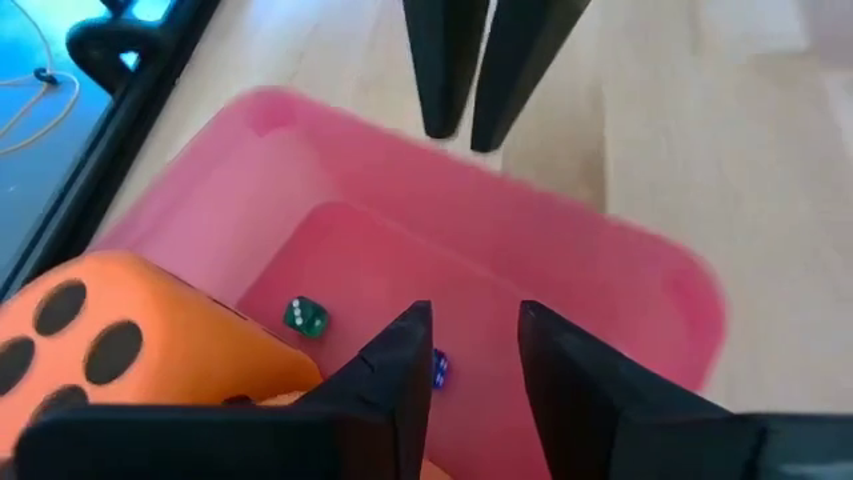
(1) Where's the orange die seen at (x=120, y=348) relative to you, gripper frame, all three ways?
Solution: left by 3.7 inches, down by 0.4 inches, forward by 0.1 inches
